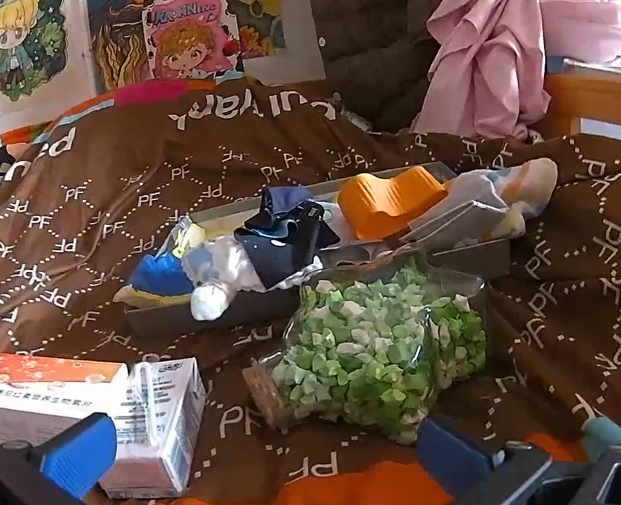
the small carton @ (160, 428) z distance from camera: 270 millimetres
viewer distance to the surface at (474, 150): 548 millimetres
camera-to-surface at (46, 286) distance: 527 millimetres
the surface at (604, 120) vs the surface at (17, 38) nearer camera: the surface at (604, 120)
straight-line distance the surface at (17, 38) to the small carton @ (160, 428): 1314 millimetres
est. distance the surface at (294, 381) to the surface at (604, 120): 484 millimetres
